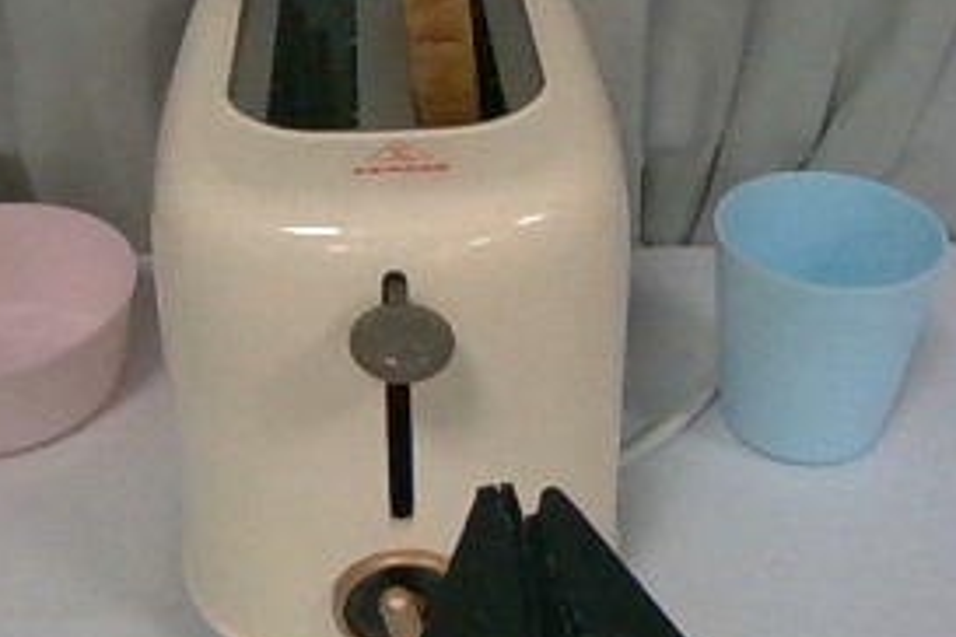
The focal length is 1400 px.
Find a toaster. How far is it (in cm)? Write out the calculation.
Position in the image: (393, 299)
Endpoints: (159, 297), (625, 297)
Size in the image = 625 - 159 = 466 px
Real size ≈ 11.8 cm
Distance from the camera = focal length * real size / size in the image = 1400 * 11.8 / 466 = 35.5 cm
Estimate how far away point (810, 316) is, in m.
0.442
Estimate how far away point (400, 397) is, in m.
0.343
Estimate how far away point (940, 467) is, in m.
0.484
